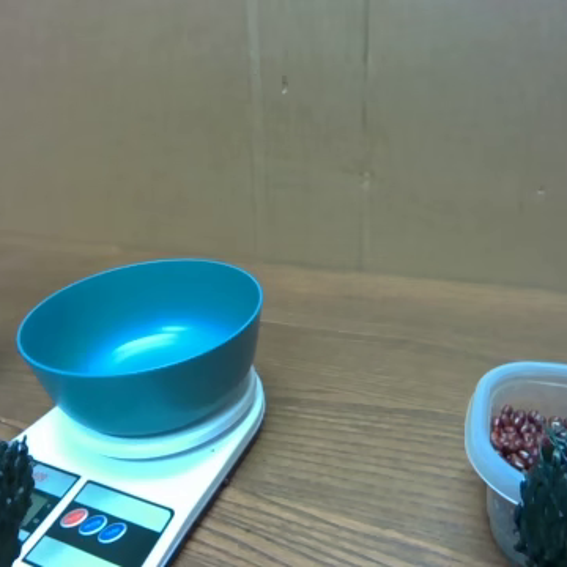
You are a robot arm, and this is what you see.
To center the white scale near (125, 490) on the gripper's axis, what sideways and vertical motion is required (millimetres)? left 98 millimetres, then down 174 millimetres
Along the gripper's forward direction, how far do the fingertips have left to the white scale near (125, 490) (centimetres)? approx. 15.7 centimetres
